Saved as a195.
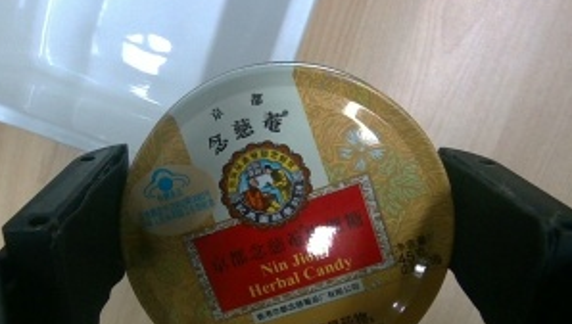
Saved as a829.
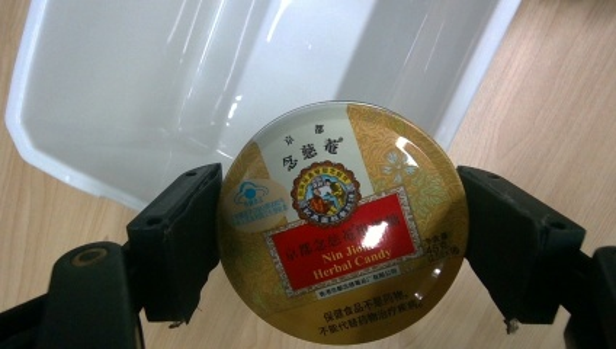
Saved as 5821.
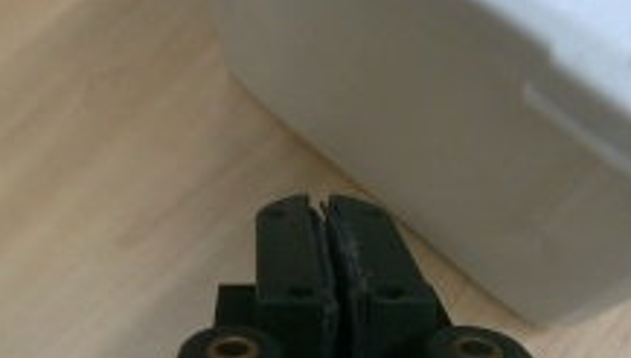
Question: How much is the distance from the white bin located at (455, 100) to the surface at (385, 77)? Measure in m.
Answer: 0.020 m

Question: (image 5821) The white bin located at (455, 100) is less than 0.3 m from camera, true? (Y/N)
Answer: Y

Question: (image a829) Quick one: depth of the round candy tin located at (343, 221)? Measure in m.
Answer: 0.083 m

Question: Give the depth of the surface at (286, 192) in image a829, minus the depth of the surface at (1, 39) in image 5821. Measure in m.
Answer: -0.176 m

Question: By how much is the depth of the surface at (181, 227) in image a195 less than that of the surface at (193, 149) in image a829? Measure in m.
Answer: 0.178 m

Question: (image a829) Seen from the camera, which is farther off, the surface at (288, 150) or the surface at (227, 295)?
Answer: the surface at (227, 295)

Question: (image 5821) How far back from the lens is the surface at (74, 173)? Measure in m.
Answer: 0.233 m

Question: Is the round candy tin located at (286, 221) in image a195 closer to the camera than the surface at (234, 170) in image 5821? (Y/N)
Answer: Y

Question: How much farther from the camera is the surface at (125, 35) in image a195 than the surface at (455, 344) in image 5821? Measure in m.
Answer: 0.178 m

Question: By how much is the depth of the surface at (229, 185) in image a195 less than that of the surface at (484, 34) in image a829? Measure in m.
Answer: 0.036 m

